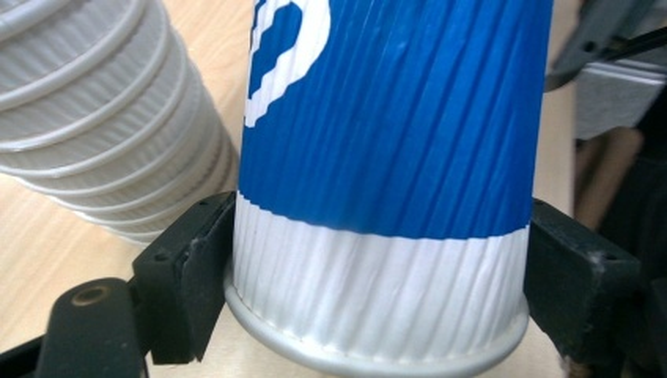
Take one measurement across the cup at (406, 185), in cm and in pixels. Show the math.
True size ≈ 5.8 cm
Edge pixels: (240, 172), (530, 195)
Size in the image = sqrt((530 - 240)^2 + (195 - 172)^2) = 291 px
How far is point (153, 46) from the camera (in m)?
0.105
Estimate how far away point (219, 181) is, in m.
0.167
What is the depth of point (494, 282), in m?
0.062
